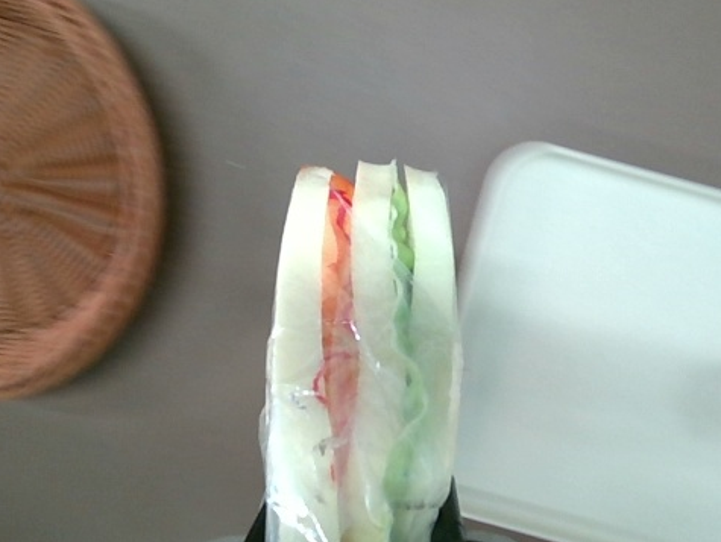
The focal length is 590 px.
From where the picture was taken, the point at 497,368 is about 0.397 m away.
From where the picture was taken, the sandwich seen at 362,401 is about 0.143 m away.
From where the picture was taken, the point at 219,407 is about 0.433 m away.
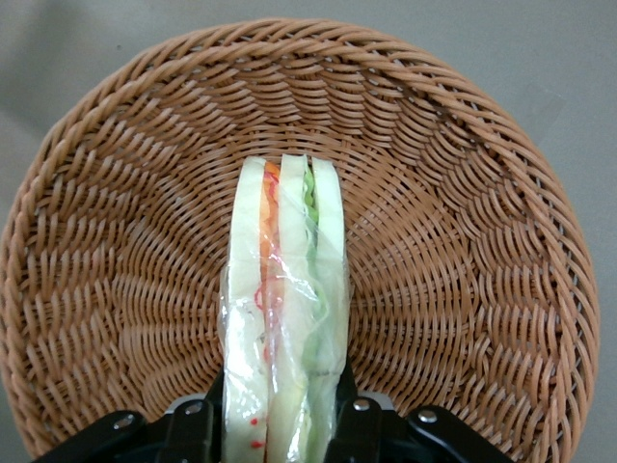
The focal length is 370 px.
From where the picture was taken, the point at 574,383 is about 0.162 m away.
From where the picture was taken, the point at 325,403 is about 0.123 m away.
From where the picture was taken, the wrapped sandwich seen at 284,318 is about 0.127 m away.
